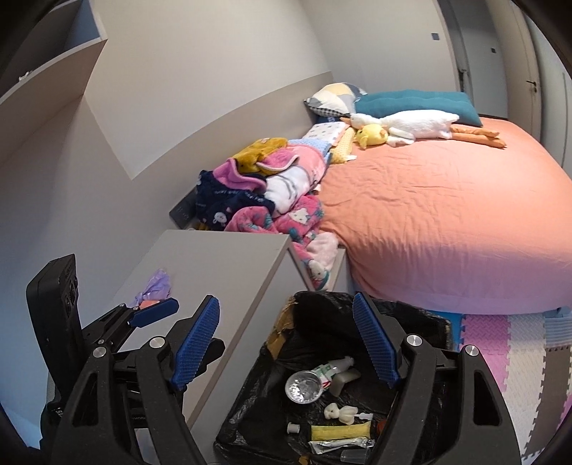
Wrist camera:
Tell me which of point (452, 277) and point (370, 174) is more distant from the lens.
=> point (370, 174)
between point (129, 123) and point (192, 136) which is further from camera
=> point (192, 136)
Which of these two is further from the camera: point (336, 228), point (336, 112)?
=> point (336, 112)
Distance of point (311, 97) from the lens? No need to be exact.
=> approx. 1.54m
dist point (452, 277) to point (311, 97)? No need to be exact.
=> approx. 1.65m
